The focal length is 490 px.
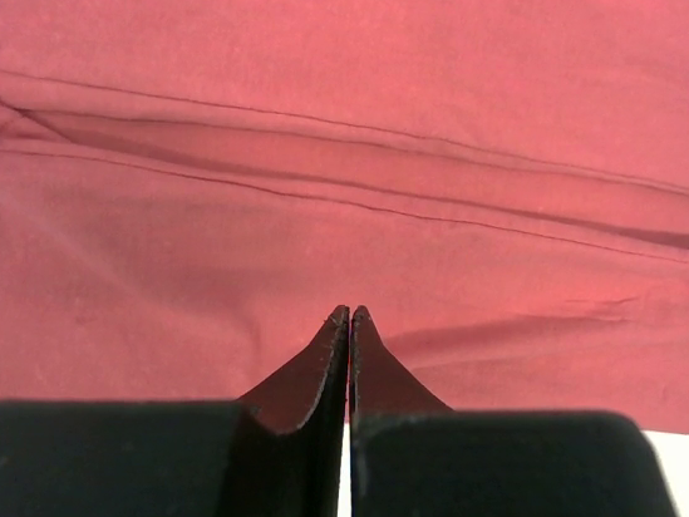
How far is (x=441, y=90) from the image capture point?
201 mm

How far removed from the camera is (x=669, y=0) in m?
0.20

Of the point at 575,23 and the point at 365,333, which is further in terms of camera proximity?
the point at 575,23

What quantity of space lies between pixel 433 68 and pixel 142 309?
0.16 m

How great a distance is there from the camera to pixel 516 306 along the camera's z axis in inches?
9.18

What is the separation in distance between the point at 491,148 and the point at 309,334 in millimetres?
115

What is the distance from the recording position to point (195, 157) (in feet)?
0.64

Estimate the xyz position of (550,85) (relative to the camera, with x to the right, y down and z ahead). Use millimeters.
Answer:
(90, -75, 207)

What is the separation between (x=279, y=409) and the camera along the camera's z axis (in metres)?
0.08

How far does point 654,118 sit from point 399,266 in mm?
138

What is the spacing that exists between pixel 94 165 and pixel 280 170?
7.0cm

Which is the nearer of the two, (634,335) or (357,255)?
(357,255)

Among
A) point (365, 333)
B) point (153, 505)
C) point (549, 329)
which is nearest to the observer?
point (153, 505)

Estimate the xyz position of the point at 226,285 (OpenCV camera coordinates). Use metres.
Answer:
(-0.050, 0.011, 0.210)

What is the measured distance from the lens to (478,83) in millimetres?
203

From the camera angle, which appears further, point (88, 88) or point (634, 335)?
point (634, 335)

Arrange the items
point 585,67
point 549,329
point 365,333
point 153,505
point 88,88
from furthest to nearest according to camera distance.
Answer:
point 549,329 > point 585,67 > point 88,88 > point 365,333 > point 153,505

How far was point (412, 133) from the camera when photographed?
0.20 meters

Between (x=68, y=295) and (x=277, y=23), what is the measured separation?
0.14 metres

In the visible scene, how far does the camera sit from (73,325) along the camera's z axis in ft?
0.68

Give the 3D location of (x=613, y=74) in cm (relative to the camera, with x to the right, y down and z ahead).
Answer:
(12.0, -8.2, 21.0)

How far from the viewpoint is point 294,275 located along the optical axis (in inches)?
8.40

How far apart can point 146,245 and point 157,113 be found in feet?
0.17
